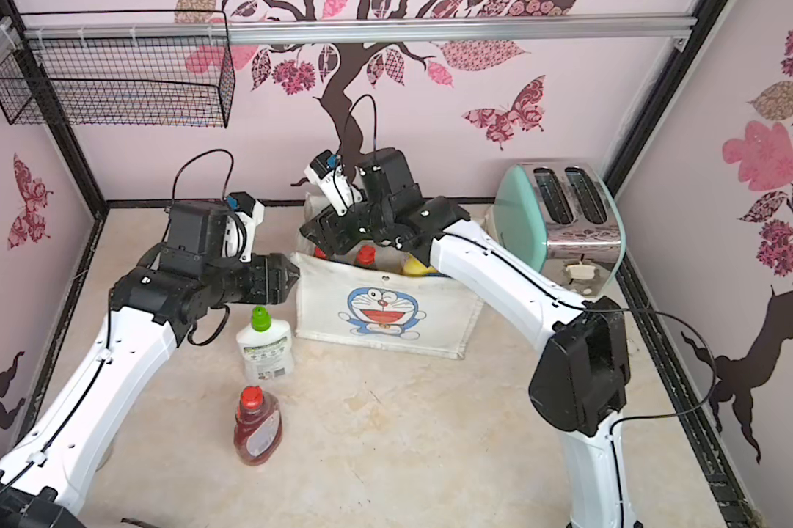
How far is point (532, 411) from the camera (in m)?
0.59
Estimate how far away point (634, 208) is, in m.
1.19
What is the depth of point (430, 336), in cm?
95.1
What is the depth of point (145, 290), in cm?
53.9
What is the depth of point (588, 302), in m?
0.56
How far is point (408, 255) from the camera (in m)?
0.67
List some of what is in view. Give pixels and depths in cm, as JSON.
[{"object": "black wire basket", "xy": [177, 61], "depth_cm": 95.9}, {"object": "dark red soap bottle", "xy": [257, 427], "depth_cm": 77.4}, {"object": "black corner frame post", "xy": [8, 9], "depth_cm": 88.9}]
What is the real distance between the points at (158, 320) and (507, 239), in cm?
78.8
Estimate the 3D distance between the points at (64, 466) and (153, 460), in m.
0.49
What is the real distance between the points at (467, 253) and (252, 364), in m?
0.45
